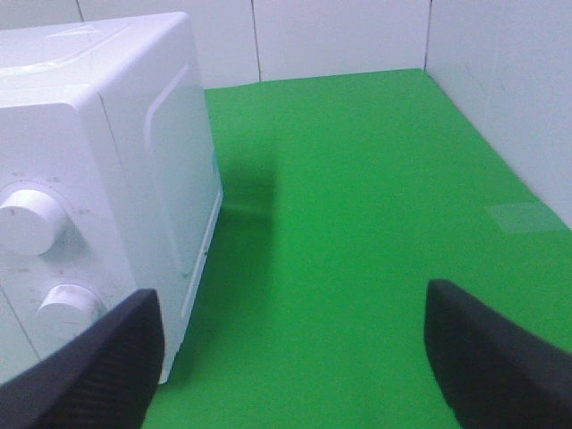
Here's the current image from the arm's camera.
point x=359, y=293 distance to camera (millimeters) = 419
range to point x=16, y=165 (millimeters) = 261
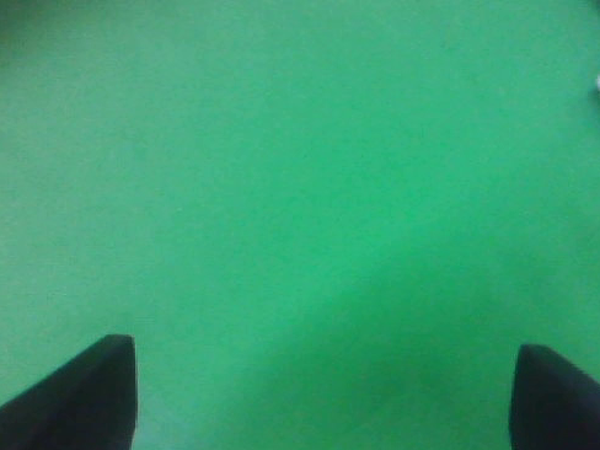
point x=102, y=140 distance to camera (millimeters) = 258
range to point x=437, y=189 (millimeters) = 270
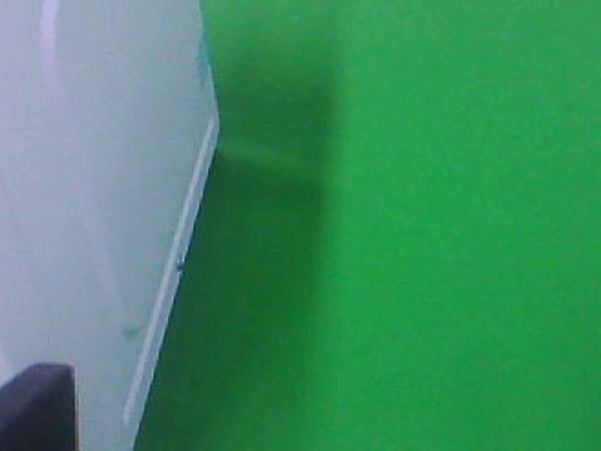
point x=432, y=446 distance to camera (millimeters) = 402
range to point x=413, y=371 (millimeters) = 432
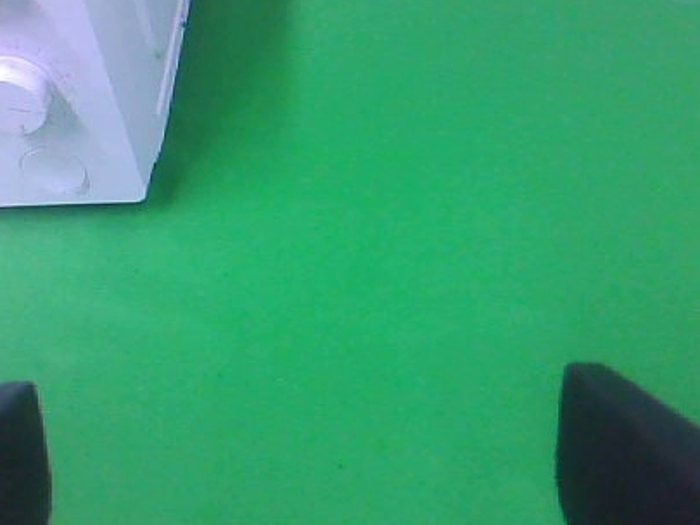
point x=446, y=323 distance to camera (millimeters) = 445
range to point x=514, y=145 (millimeters) = 521
